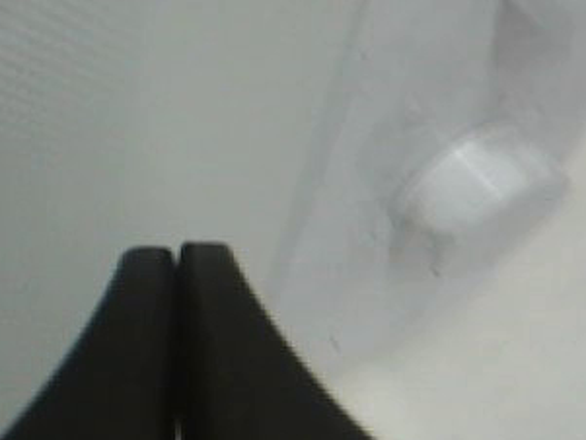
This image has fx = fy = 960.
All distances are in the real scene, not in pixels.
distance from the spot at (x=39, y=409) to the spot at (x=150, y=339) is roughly 1.4cm
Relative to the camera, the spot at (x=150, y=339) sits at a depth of 9.5cm.
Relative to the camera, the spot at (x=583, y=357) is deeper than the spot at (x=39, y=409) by 24.3cm.
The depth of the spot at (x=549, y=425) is 31.2cm.
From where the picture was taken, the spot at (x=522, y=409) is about 31.4cm away.
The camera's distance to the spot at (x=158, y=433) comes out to 8.4cm.
